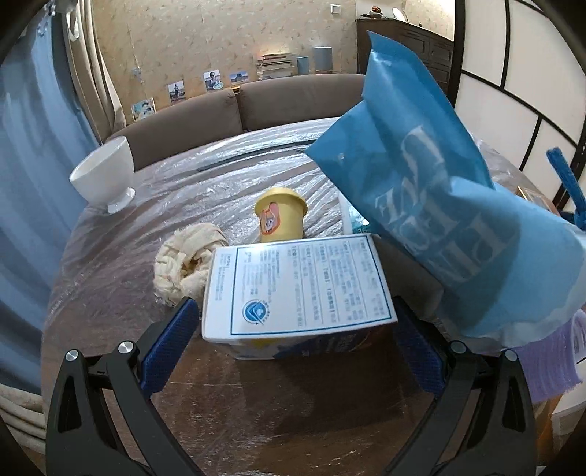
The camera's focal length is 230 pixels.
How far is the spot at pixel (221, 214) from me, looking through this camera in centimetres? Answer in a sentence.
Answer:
The camera sees the spot at pixel (221, 214) at a depth of 18.1cm.
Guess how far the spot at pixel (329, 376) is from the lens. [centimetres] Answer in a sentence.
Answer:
The camera depth at the spot at pixel (329, 376) is 9.8cm.
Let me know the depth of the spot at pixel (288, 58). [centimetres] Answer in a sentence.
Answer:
The spot at pixel (288, 58) sits 118.4cm from the camera.
